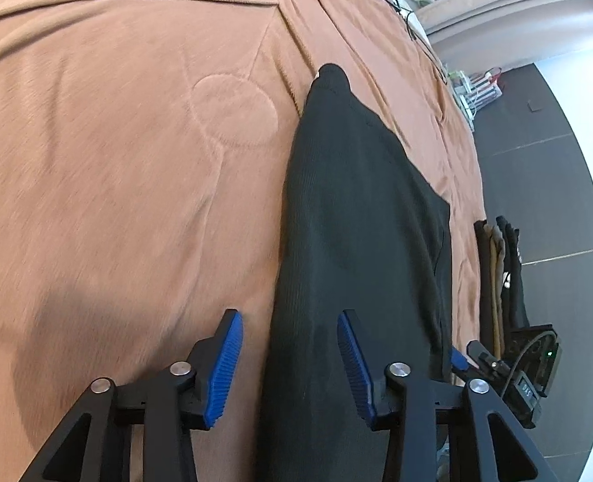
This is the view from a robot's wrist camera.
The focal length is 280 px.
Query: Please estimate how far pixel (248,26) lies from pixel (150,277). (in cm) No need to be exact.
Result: 19 cm
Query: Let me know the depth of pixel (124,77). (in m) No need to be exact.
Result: 0.09 m
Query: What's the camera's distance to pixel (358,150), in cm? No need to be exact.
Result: 19 cm
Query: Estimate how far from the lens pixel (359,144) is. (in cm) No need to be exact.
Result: 20 cm
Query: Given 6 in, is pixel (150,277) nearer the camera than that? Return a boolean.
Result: true
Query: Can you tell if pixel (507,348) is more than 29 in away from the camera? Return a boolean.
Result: false
